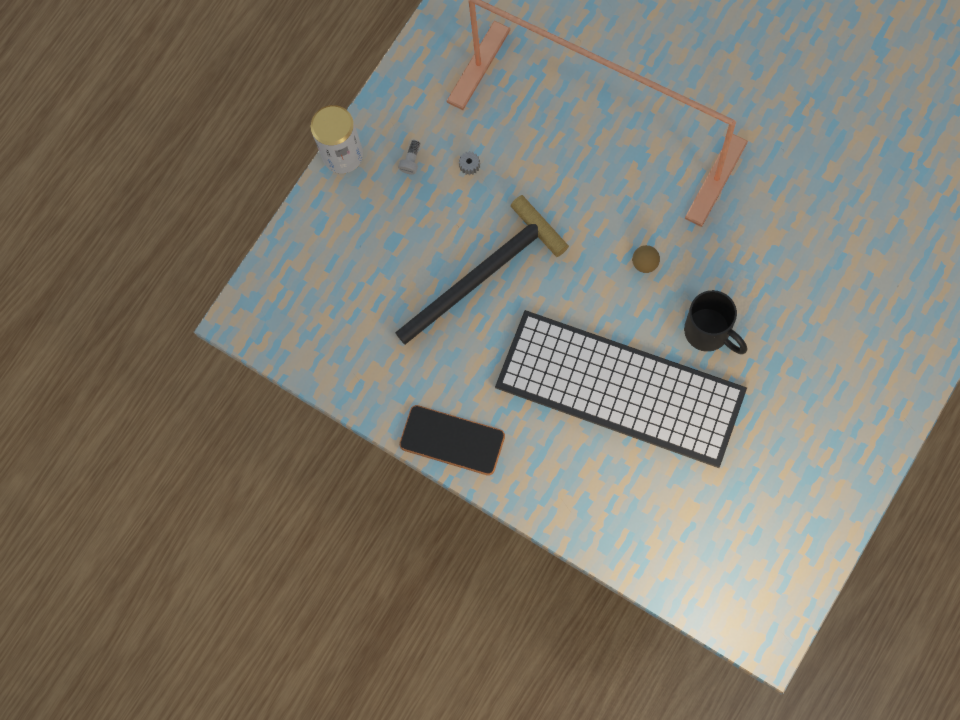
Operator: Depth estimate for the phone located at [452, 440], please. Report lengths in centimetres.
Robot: 219
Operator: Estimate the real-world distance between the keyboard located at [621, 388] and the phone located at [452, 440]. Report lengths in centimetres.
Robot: 27
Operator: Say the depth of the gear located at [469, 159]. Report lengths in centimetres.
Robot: 230
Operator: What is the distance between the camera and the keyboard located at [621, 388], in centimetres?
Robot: 219
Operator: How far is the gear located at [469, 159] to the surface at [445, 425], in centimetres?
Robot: 43
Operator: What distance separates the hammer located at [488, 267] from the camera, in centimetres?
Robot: 224
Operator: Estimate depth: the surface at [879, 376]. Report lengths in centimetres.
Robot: 219
